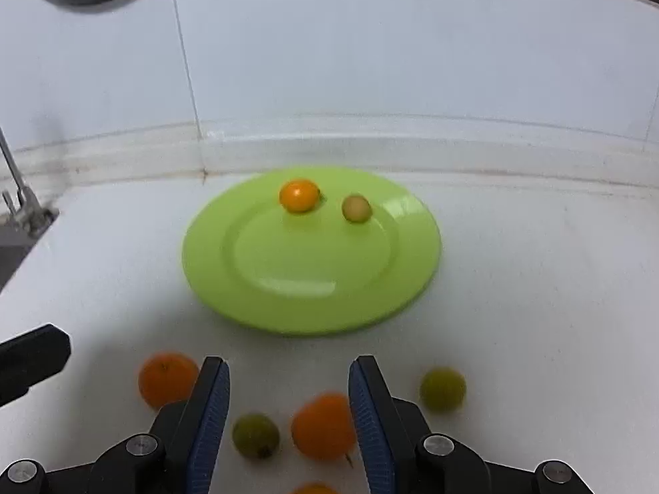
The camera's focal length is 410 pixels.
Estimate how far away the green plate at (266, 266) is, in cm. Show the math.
True size ~ 21.5 cm
Edges: (183, 251), (439, 251)
Size in pixels = 439 - 183 = 256 px
Depth = focal length * true size / size in pixels = 410 * 21.5 / 256 = 34.4 cm
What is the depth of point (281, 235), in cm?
37.5
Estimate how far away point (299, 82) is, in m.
0.416
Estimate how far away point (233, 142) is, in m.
0.458
